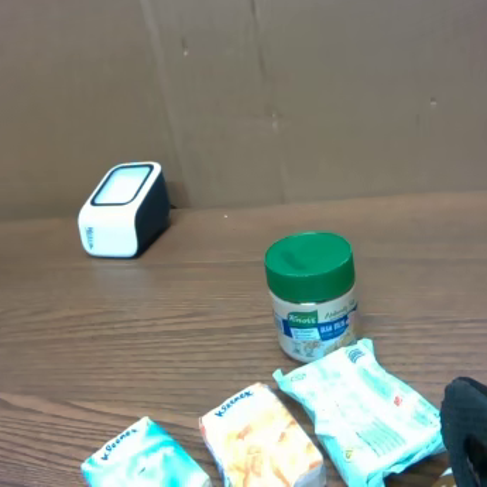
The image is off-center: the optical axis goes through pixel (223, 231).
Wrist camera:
Q1. Where is the green-lidded jar located with respect to the camera? Answer as x, y, z in mm, with axes x right, y down, z forward.
A1. (60, 27, 320)

Q2. Provide the 3D position vector of the teal plastic packet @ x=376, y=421 in the camera's frame, axes x right, y down, z forward, in mm.
A2. (89, 111, 265)

